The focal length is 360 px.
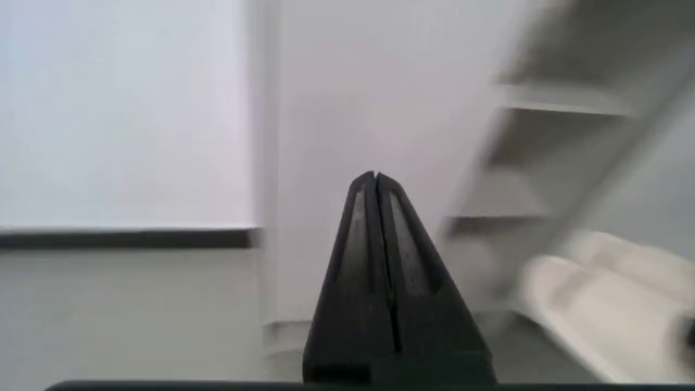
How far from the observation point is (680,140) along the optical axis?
36.8cm
